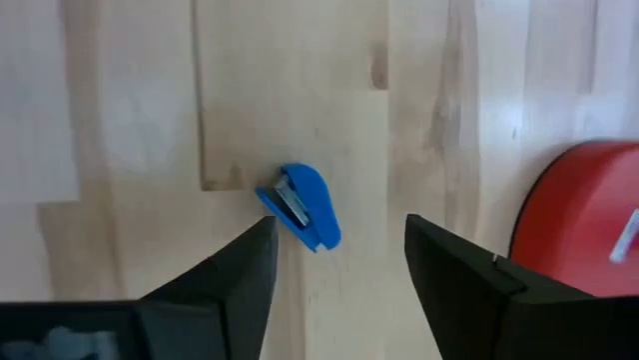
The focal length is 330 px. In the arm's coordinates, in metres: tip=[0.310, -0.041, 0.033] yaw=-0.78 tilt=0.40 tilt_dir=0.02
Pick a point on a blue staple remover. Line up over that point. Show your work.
Blue staple remover: pixel (300, 207)
Spot straight below the gripper: (326, 220)
Offset right in the picture: about -0.011 m
Offset up in the picture: about 0.005 m
Picture right, in the arm's axes = (cos(yaw), sin(yaw)) = (cos(-0.78), sin(-0.78)) = (0.711, -0.703)
Picture up, in the arm's axes = (-sin(yaw), cos(yaw)) = (0.703, 0.711)
Move = offset right * picture right + offset up * picture up = -0.011 * (0.711, -0.703) + 0.005 * (0.703, 0.711) = (-0.004, 0.011) m
New position = tip + move = (0.310, -0.041) + (-0.004, 0.011) = (0.306, -0.030) m
Distance to move = sqrt((-0.004)^2 + 0.011^2) = 0.012 m
Lined up before the move (within 0.02 m)? 0.012 < 0.02, so yes
